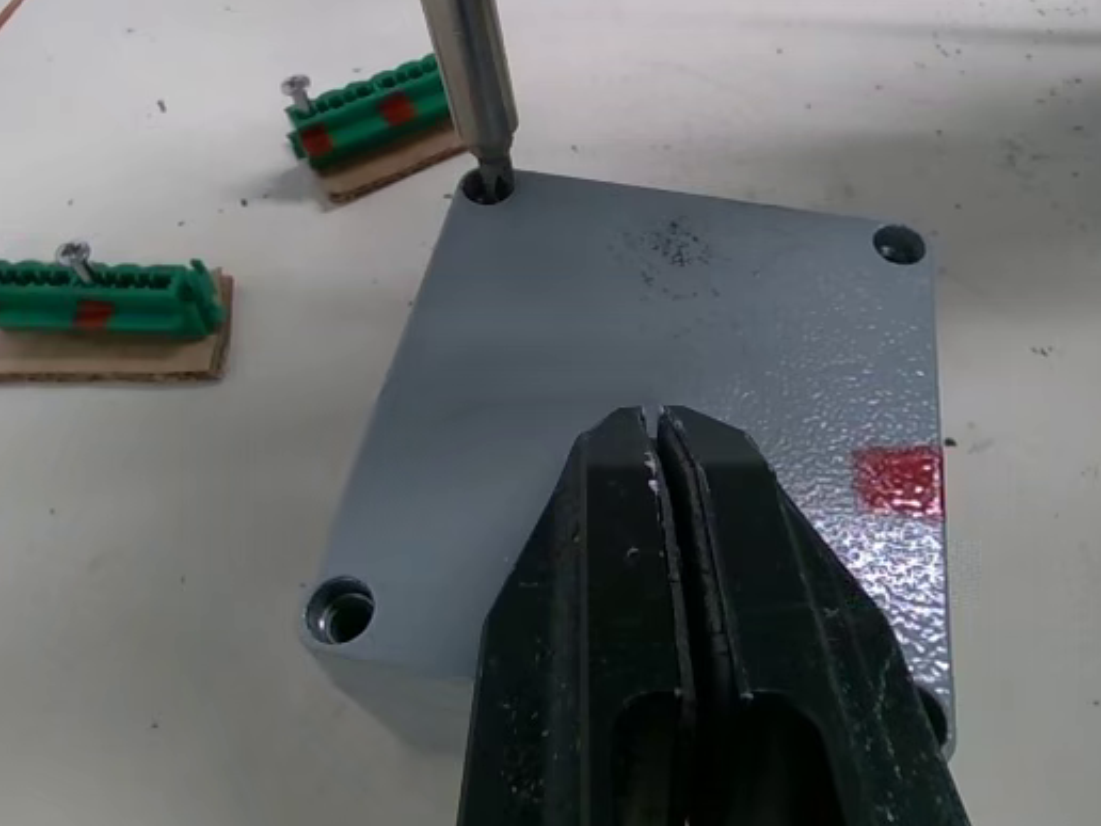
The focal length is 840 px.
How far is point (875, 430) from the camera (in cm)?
10.6
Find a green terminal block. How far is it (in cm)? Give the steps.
Position in the image: (355, 118)
Opposite edges: (355, 81), (379, 145)
Size in pixels = sqrt((379 - 355)**2 + (145 - 81)**2) = 68 px
True size ~ 1.7 cm
Depth = focal length * true size / size in pixels = 840 * 1.7 / 68 = 21.0 cm
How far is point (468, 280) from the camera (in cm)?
12.0
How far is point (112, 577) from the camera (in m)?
0.16
